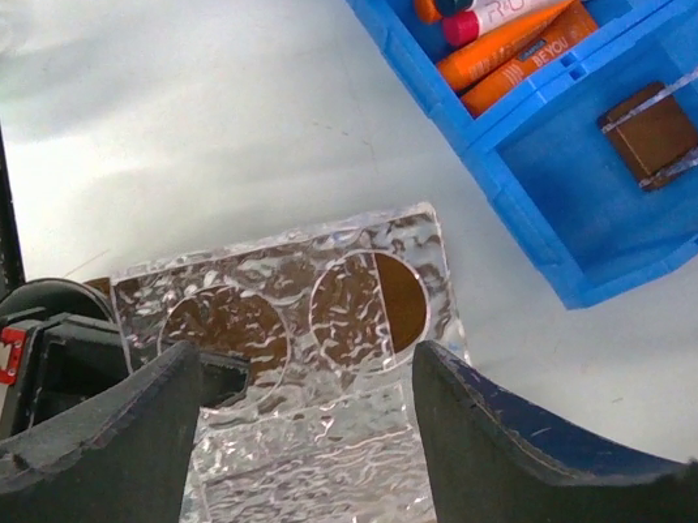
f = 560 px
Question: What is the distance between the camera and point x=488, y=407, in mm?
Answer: 95 millimetres

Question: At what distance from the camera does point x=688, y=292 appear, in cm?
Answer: 50.3 centimetres

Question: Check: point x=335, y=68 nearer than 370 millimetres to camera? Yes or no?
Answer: No

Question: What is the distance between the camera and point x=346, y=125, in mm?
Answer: 494 millimetres

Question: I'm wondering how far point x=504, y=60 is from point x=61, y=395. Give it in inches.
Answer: 16.9 inches

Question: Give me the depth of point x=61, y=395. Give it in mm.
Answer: 203 millimetres

